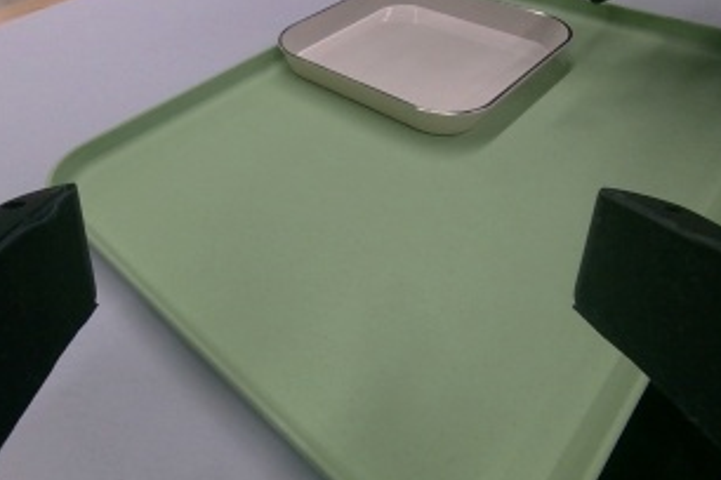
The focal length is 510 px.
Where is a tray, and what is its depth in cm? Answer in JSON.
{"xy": [422, 48], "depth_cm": 35.4}
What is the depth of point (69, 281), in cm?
8.5
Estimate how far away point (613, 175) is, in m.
0.255
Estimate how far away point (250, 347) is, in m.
0.195
